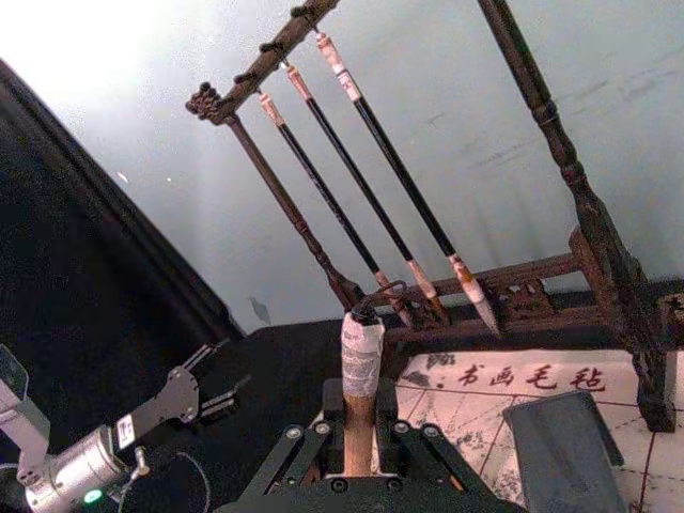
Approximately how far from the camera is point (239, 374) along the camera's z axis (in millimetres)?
792

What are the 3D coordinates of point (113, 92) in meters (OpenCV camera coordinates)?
(-0.391, -0.286, 0.724)

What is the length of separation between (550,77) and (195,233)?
0.725 meters

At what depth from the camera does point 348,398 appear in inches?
5.77

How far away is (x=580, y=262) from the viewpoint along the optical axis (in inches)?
10.71

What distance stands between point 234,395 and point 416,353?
0.681 feet

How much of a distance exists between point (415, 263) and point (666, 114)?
0.208 m

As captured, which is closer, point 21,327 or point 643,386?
point 643,386

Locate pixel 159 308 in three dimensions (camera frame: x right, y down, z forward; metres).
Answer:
(-0.411, 0.118, 0.959)

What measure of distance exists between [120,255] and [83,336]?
185mm

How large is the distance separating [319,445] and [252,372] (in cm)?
67.0

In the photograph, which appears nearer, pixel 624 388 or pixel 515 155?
pixel 624 388

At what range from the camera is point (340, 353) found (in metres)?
0.616

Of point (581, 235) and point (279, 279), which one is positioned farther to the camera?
point (279, 279)

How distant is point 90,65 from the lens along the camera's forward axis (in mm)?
718

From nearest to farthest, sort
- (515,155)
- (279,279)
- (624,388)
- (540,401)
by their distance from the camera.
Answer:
(540,401), (624,388), (515,155), (279,279)

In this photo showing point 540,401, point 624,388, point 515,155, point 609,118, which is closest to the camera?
point 540,401

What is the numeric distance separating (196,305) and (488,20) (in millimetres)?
907

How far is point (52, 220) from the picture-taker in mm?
881

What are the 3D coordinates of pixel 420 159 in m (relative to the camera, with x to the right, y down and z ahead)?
(0.085, -0.102, 0.443)

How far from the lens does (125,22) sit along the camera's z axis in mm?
596

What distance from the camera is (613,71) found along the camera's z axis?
11.81 inches

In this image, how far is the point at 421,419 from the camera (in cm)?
39.2
